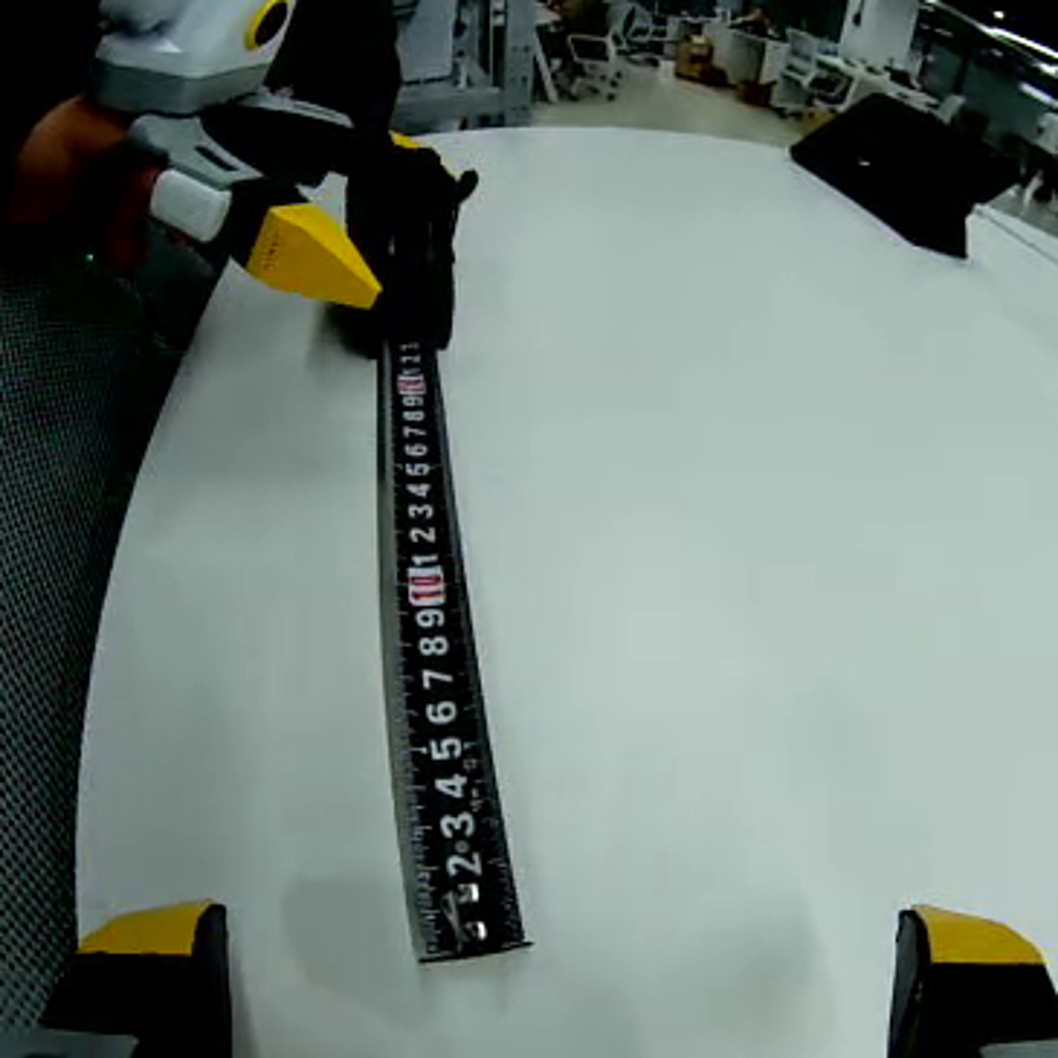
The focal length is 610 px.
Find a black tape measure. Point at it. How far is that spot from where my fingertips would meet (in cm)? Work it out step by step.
Where the fingertips would meet: at (581, 890), depth ~ 12.5 cm
Black tape measure: at (462, 891), depth ~ 12.7 cm
Forward = object depth - fingertip depth = 12.7 - 12.5 = 0.2 cm
Right of the fingertips ~ -2.7 cm
Down from the fingertips ~ 0.1 cm
Straight-line distance = sqrt(forward**2 + right**2 + down**2) = sqrt(0.2**2 + (-2.7)**2 + 0.1**2) = 2.7 cm
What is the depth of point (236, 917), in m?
0.13
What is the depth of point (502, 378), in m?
0.24
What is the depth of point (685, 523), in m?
0.20
